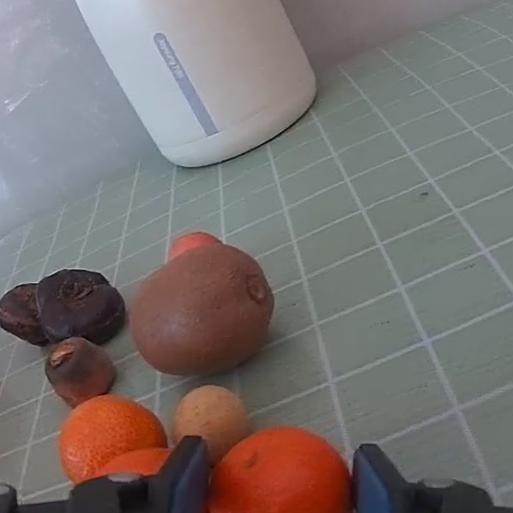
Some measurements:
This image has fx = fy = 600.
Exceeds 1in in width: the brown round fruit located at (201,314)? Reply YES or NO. YES
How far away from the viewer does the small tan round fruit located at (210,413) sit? 7.7in
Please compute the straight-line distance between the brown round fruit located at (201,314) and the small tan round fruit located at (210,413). 1.5in
